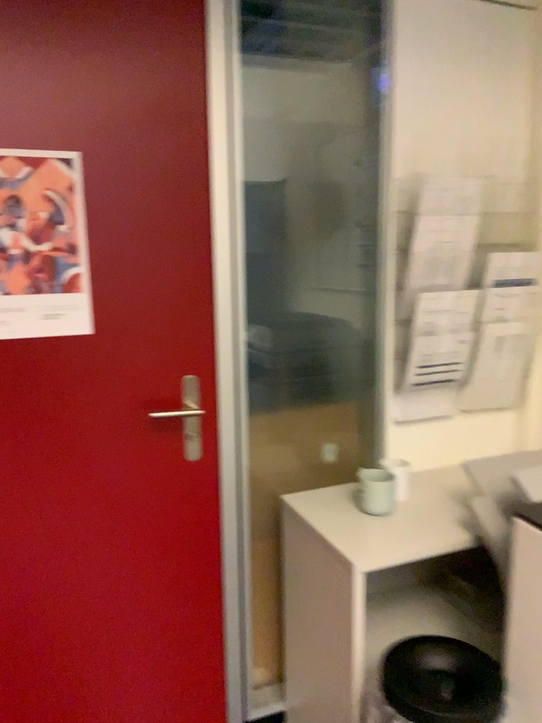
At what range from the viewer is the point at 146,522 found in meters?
1.60

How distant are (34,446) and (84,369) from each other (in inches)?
8.6

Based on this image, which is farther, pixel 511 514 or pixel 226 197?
pixel 226 197

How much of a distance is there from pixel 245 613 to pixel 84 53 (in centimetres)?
161

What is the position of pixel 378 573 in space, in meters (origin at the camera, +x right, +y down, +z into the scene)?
(0.33, 0.67, 1.84)

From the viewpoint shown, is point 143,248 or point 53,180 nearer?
point 53,180

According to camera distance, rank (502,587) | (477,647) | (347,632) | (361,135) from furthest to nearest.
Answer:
1. (361,135)
2. (477,647)
3. (347,632)
4. (502,587)

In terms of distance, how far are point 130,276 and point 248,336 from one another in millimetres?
430

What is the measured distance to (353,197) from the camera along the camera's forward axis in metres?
1.81

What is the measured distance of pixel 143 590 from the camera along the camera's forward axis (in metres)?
1.62

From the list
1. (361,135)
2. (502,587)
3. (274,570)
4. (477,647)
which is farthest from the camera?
(274,570)

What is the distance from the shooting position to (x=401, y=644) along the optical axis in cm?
136

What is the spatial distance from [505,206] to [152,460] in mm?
1313

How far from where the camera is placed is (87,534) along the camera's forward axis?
154 centimetres

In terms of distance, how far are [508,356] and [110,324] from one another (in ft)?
4.06

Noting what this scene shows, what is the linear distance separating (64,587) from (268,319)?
904 millimetres

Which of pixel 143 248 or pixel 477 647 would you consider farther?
pixel 477 647

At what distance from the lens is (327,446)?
6.33 ft

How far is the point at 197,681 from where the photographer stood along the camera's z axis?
1727 mm

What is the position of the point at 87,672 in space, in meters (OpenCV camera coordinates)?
(-0.48, 0.84, 1.59)

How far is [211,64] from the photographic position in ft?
4.90

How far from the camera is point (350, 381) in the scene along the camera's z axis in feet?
6.43

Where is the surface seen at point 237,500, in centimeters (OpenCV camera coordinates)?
(-9, 42, 172)
